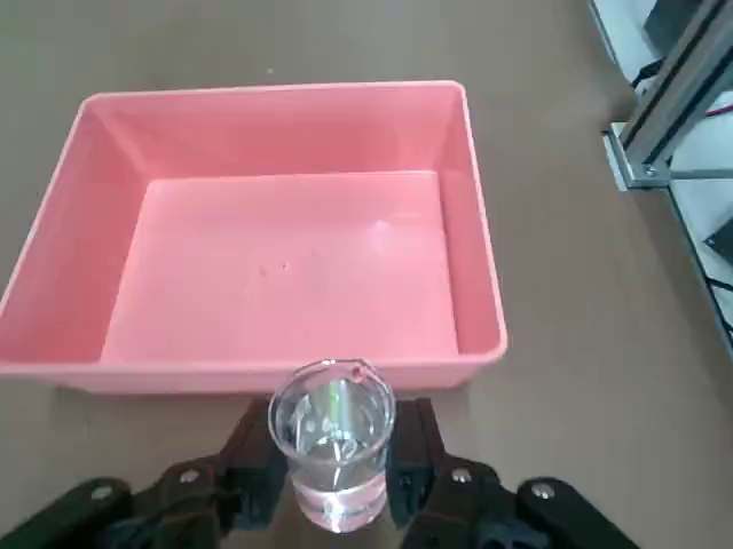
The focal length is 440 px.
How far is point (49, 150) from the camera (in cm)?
48.2
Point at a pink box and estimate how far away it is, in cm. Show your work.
Position in the image: (262, 372)
Edges: (25, 244), (490, 234)
Span in the image = √((490 - 25)² + (244 - 234)²) = 465 px
True span ≈ 31.8 cm
Depth = focal length × true span / span in the image = 440 × 31.8 / 465 = 30.1 cm
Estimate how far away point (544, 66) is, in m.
0.527
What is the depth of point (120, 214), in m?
0.407
